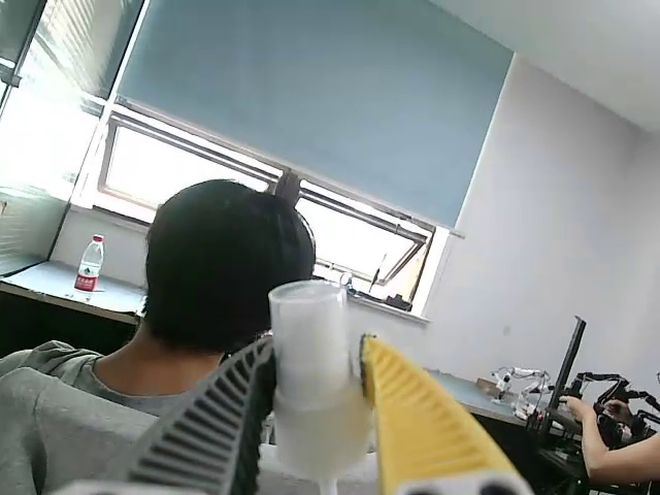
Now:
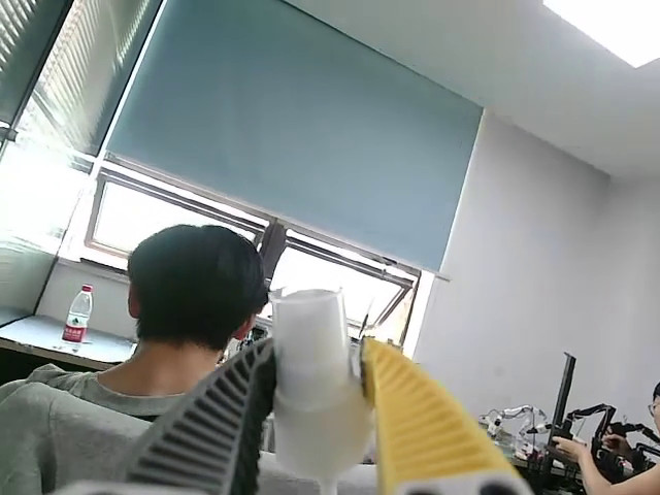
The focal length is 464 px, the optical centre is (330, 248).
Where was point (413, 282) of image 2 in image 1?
[426, 237]
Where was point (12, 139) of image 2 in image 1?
[16, 85]
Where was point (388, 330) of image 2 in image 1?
[398, 285]
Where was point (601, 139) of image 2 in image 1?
[637, 94]
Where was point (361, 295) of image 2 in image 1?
[373, 249]
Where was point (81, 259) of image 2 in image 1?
[94, 206]
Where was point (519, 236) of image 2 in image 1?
[540, 194]
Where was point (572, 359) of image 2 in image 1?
[583, 323]
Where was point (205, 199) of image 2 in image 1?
[220, 147]
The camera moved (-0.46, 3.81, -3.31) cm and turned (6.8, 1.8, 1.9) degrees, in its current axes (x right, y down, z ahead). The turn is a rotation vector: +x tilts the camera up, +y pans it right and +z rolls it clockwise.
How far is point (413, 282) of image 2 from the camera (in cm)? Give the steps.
Match in image 1: (426, 237)
Lens distortion: small
Without the rotation = (426, 237) rotated by (-6.8, -1.8, -1.9) degrees = (412, 289)
Disparity in y = 289 - 282 = 7 px, too small to triangulate
Depth by eye ≈ 231.7 cm
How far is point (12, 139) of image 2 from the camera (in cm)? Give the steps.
Match in image 1: (16, 85)
Lens distortion: small
Without the rotation = (16, 85) rotated by (-6.8, -1.8, -1.9) degrees = (1, 152)
Disparity in y = 152 - 139 = 13 px
Pixels from centre = 152 - 248 = -96 px
Depth = (focal length * move down - pixels from centre * move ahead) / disparity = (464 * 3.81 - (-96) * (-3.31)) / 13 = (1767.84 - 317.76) / 13 = 1450.08 / 13 = 111.5 cm
